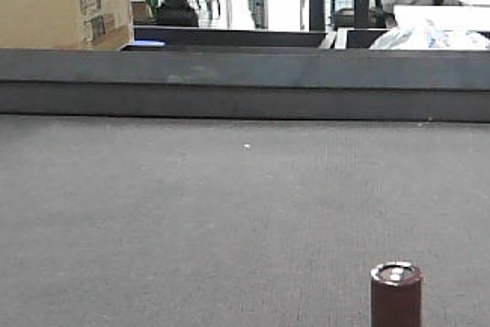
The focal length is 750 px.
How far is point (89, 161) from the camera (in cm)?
73.5
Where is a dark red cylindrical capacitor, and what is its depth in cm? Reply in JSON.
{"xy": [398, 303], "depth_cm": 41.6}
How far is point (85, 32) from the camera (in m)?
0.94
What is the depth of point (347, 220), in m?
0.60
